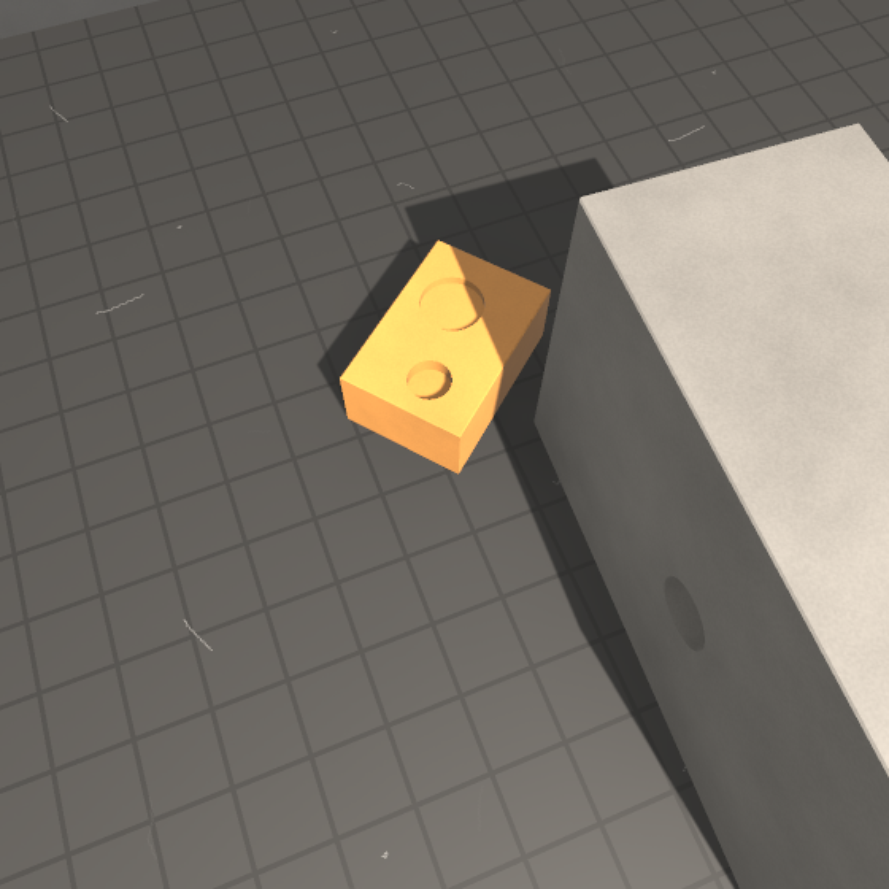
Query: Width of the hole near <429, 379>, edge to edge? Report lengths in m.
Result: 0.015 m
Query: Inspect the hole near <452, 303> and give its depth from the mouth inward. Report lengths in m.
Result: 0.003 m
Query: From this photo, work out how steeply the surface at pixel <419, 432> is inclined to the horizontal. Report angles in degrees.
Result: 90 degrees
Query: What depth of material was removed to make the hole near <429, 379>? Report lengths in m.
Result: 0.006 m
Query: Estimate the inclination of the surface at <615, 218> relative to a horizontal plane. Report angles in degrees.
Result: 0 degrees
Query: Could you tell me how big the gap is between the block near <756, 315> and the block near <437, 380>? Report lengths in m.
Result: 0.014 m
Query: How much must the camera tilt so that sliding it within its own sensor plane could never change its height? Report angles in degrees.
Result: 27 degrees
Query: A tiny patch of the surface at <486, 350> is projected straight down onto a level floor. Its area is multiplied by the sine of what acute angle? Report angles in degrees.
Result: 90 degrees
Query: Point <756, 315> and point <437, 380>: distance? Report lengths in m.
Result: 0.124 m
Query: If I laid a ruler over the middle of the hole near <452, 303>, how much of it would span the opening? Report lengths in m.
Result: 0.023 m
